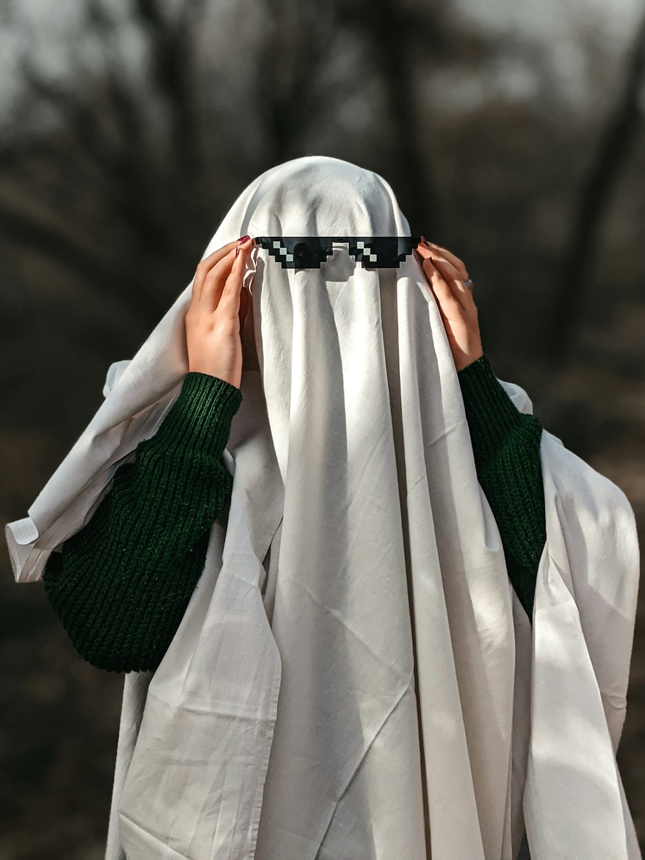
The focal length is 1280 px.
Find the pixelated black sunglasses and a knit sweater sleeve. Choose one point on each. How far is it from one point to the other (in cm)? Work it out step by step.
Pixelated black sunglasses: pixel (324, 250), depth: about 115.9 cm
Knit sweater sleeve: pixel (148, 537), depth: about 113.6 cm
Gap in the image plane: about 30.2 cm
Depth gap = 115.9 - 113.6 = 2.3 cm
Total distance = sqrt(gap in the image plane^2 + depth gap^2) = sqrt(30.2^2 + 2.3^2) = 30.3 cm
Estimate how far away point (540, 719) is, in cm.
113.6
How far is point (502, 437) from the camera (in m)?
1.213
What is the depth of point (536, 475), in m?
1.194
